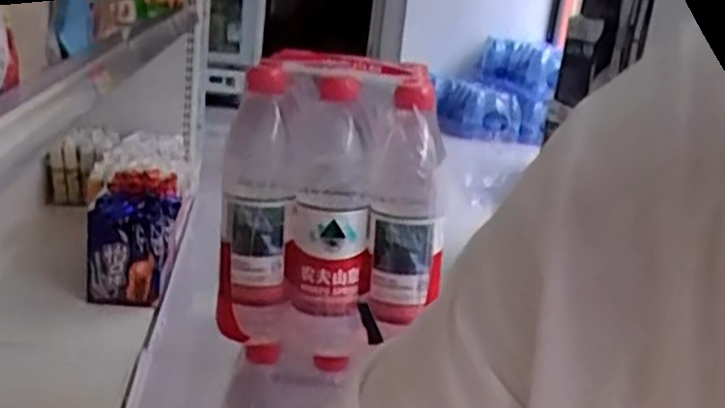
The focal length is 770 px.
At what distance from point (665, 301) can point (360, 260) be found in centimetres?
37.0

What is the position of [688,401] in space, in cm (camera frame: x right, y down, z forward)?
(10.6, 6.4, 24.8)

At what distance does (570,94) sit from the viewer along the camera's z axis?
5.786 ft

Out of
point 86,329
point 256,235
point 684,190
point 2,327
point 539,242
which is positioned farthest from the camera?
point 86,329

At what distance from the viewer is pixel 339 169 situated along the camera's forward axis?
604 mm

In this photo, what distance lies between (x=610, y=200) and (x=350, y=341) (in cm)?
39.0

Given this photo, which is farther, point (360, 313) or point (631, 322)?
point (360, 313)

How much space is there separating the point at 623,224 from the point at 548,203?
1.25 inches

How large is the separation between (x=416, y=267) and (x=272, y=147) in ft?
0.492

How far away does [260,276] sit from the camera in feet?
1.989

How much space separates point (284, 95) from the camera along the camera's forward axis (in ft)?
1.985

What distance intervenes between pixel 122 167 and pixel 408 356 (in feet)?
4.206

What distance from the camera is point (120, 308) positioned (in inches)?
53.53

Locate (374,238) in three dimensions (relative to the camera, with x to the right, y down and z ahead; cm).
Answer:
(1.0, 2.7, 61.3)

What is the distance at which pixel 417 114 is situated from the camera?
58.5 cm

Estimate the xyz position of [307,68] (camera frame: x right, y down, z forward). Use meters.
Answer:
(-0.045, -0.113, 0.636)

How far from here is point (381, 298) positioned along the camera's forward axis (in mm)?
605

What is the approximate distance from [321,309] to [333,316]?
0.040ft

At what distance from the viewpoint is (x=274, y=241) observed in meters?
0.598

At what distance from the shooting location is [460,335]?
0.298m

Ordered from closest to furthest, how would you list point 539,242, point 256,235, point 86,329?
1. point 539,242
2. point 256,235
3. point 86,329

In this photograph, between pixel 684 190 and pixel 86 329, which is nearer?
pixel 684 190
